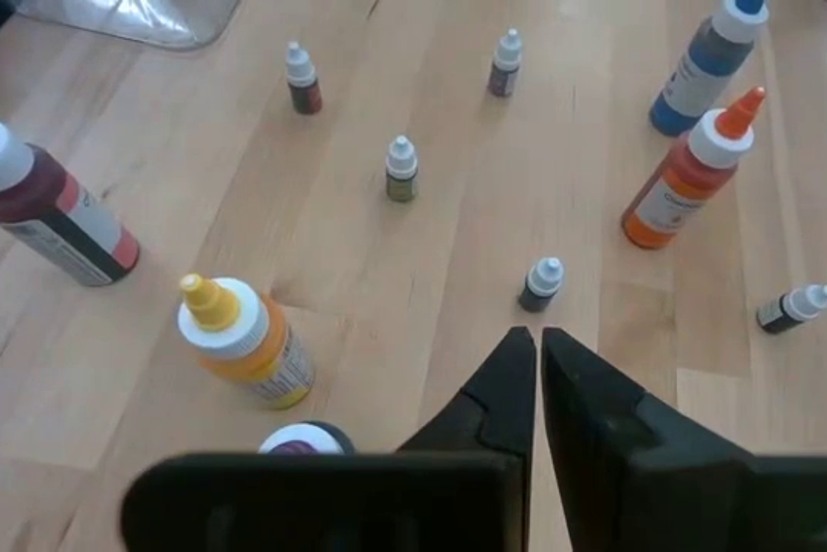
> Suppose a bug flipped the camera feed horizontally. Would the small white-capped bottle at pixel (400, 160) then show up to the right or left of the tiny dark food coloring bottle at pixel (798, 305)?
Right
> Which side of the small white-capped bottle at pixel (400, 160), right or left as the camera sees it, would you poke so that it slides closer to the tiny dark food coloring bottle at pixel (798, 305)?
Left
